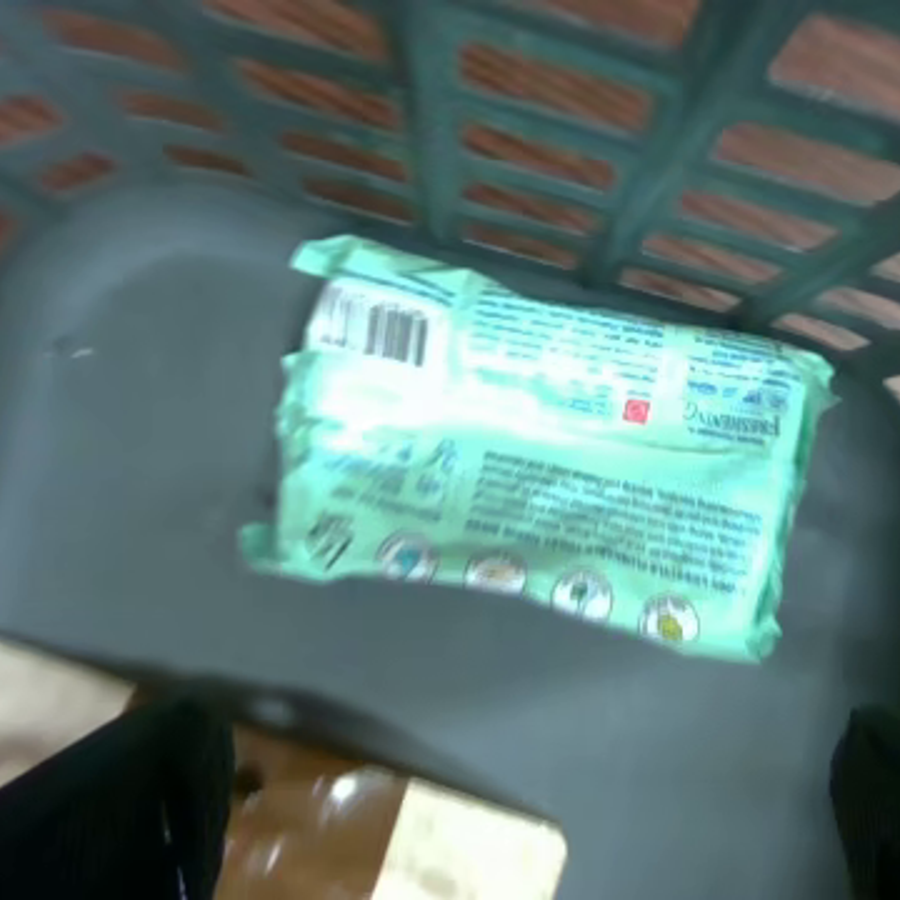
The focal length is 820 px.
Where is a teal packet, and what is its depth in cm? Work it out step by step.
Pixel: (548, 451)
Opposite edges: (282, 399), (795, 497)
Apparent span = sqrt((795 - 282)**2 + (497 - 399)**2) = 522 px
True span ~ 10.9 cm
Depth = focal length * true span / apparent span = 820 * 10.9 / 522 = 17.1 cm
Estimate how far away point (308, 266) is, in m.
0.182
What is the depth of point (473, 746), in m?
0.196
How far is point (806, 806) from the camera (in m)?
0.196
